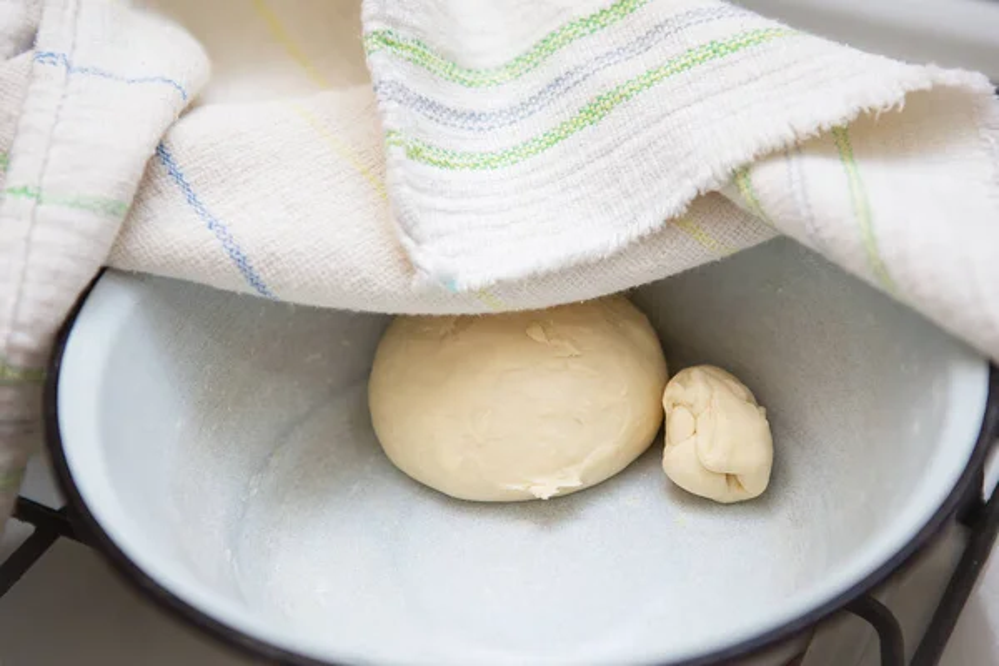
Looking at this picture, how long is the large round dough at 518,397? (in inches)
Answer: about 4.7 inches
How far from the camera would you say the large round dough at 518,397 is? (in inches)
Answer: about 22.8 inches
